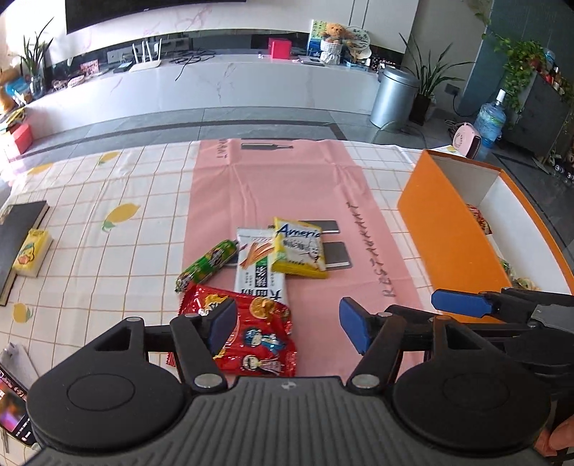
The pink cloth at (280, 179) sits 43.7 centimetres from the camera.
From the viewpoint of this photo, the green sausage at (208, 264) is 29.6 centimetres away.
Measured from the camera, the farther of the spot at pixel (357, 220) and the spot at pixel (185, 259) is the spot at pixel (357, 220).
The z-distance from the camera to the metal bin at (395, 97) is 142.4 centimetres.
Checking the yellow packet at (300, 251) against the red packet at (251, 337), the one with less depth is the red packet.
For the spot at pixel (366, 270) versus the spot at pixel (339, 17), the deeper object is the spot at pixel (339, 17).
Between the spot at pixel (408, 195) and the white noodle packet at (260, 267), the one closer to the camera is the white noodle packet at (260, 267).
